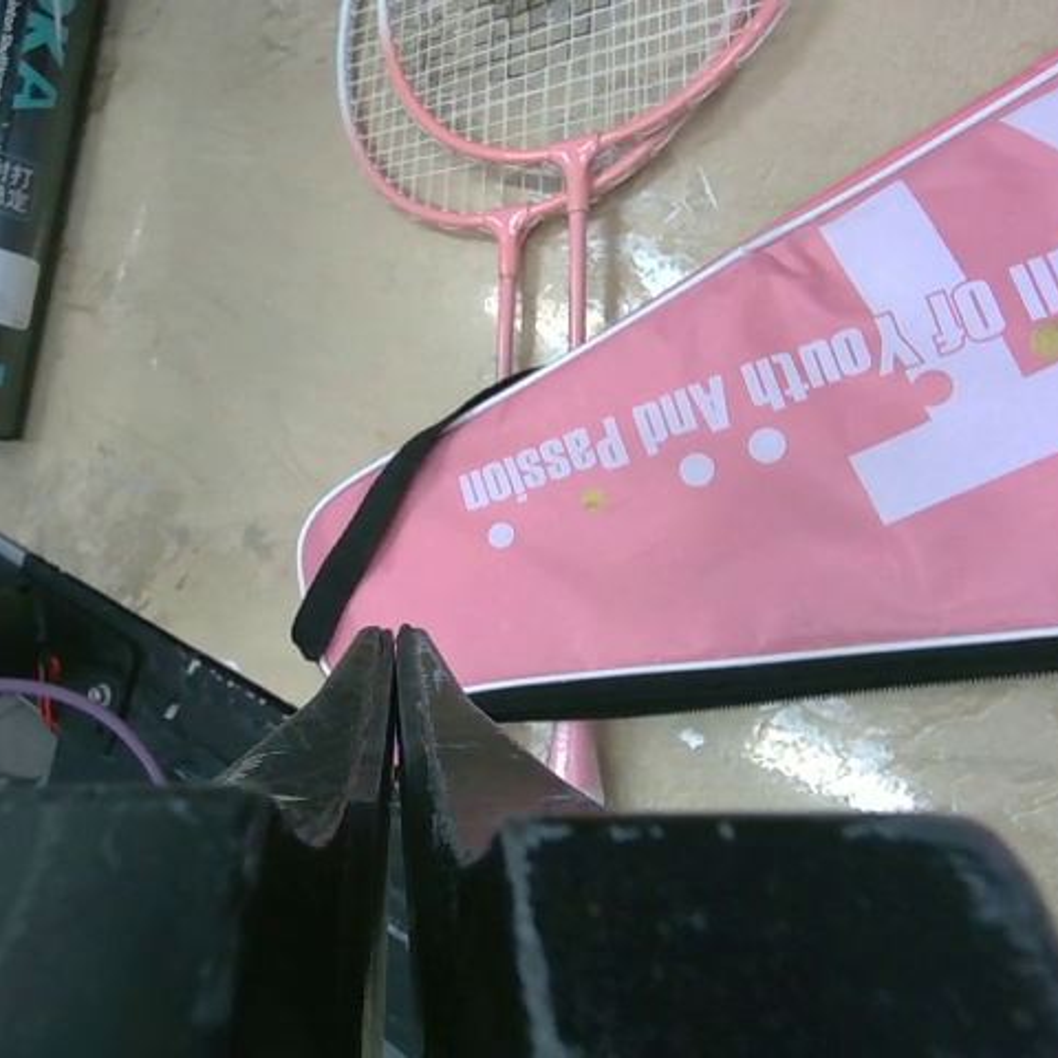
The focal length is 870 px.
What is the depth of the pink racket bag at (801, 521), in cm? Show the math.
True size ≈ 15.3 cm
Endpoints: (666, 293), (897, 682)
Size in pixels = √((897 - 666)² + (682 - 293)²) = 452 px
Distance = focal length × true size / size in pixels = 870 × 15.3 / 452 = 29.4 cm
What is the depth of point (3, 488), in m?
0.586
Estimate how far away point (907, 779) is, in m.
0.294
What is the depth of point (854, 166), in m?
0.310
